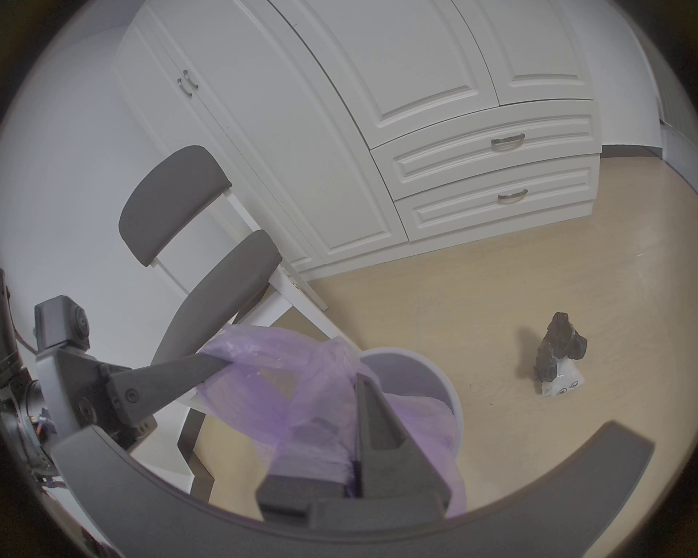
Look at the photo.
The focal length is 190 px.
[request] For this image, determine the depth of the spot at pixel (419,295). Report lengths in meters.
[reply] Its depth is about 0.621m.
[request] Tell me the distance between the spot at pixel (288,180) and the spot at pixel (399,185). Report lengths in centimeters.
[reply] roughly 38.7cm
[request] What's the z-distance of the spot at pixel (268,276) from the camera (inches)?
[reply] 10.1in from the camera.
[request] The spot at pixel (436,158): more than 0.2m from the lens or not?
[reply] yes
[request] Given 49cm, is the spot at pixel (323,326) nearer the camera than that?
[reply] yes
